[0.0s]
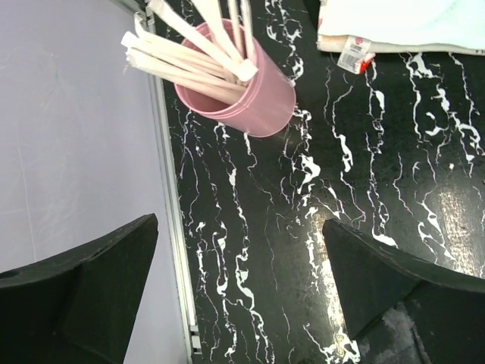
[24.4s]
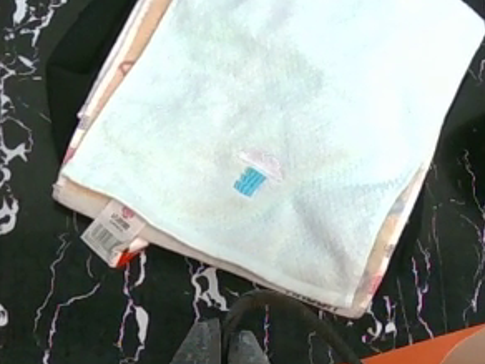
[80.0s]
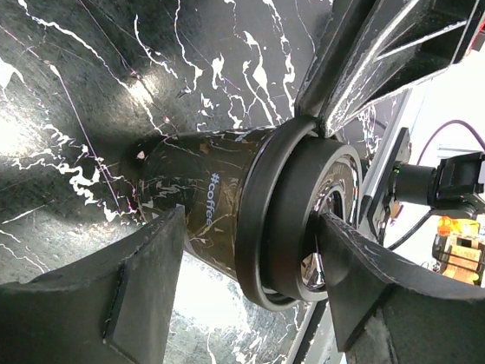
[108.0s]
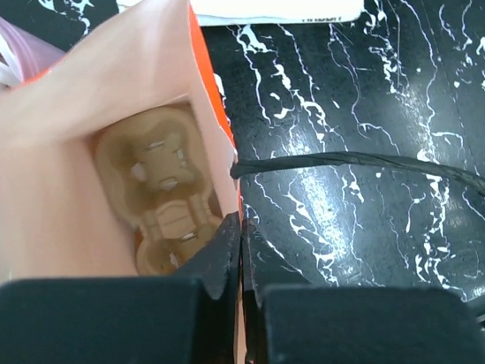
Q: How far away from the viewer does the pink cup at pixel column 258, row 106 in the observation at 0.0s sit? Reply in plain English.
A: Maybe 34.2 cm.
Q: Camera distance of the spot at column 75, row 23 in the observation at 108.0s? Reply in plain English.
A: I'd say 35.7 cm.
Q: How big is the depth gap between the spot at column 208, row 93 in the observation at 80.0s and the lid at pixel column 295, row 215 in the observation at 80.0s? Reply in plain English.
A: 10.5 cm, approximately.
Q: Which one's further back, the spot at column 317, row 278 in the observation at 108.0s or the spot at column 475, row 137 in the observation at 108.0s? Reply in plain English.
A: The spot at column 475, row 137 in the observation at 108.0s is the farther one.
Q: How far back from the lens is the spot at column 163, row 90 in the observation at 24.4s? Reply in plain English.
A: It's about 49.7 cm away.
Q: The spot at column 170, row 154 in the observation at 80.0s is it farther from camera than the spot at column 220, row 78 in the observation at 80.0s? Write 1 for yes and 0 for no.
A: 0
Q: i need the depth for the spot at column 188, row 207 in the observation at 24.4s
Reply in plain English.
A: I'd estimate 47.4 cm.
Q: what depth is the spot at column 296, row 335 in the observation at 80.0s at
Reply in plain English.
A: About 38.1 cm from the camera.
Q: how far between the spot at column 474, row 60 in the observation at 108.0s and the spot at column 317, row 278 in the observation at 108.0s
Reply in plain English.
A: Straight line: 42.6 cm.
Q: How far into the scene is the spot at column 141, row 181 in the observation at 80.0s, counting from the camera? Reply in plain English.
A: About 19.1 cm from the camera.
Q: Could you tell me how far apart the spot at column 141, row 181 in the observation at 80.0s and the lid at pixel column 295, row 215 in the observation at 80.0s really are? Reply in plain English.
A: Looks like 10.3 cm.
